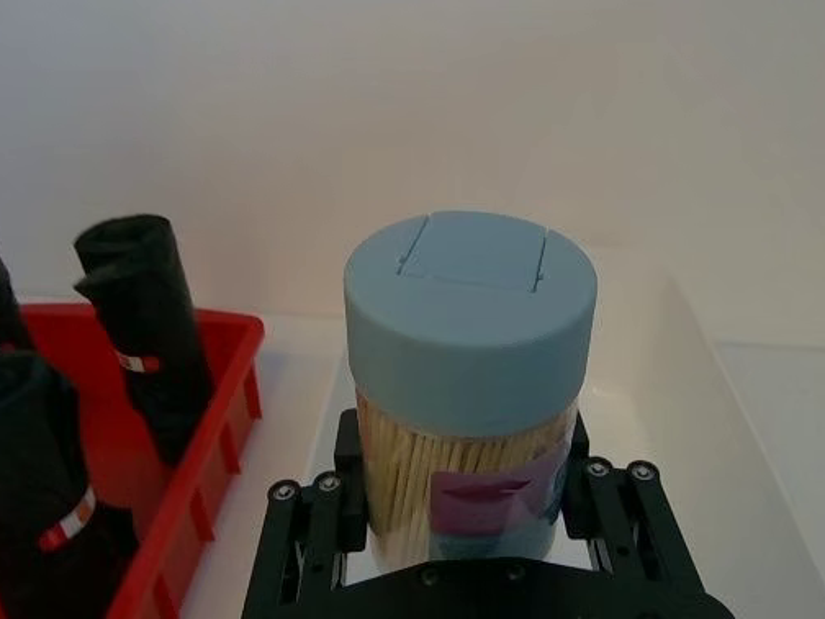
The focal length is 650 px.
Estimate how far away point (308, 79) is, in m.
0.440
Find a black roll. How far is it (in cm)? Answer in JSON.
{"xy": [0, 421], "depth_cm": 23.2}
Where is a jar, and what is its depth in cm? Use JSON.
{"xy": [470, 307], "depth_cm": 10.5}
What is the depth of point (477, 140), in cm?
45.2
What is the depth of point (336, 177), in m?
0.477
